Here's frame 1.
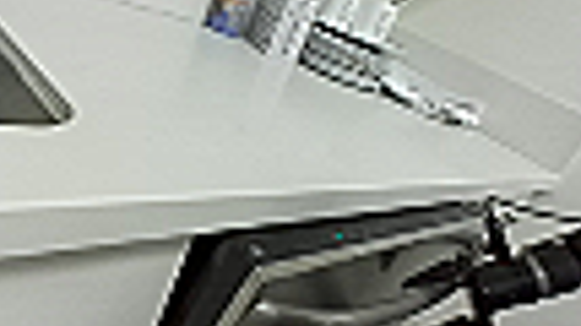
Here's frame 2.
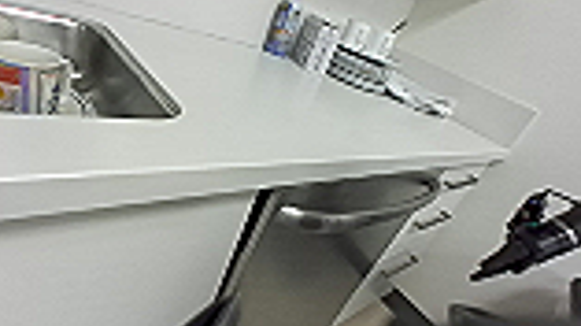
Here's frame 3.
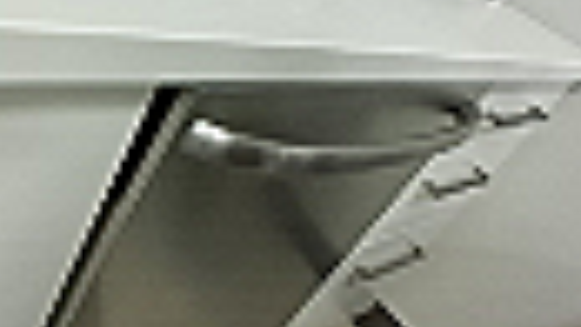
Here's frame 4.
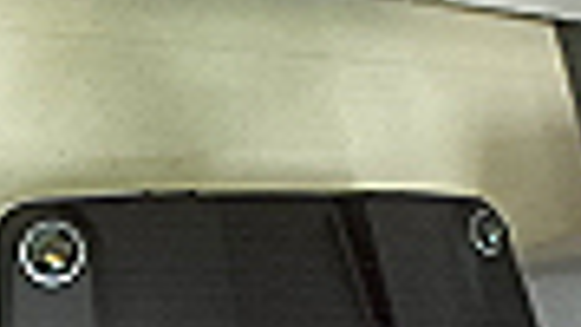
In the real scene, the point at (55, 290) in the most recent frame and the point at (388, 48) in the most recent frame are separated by 35.2 in, point to point.
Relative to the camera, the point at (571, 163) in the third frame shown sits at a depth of 54.2 in.
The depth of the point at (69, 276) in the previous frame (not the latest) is 23.0 in.
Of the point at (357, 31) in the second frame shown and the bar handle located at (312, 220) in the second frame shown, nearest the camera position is the bar handle located at (312, 220) in the second frame shown.
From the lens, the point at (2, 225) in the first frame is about 11.1 in away.
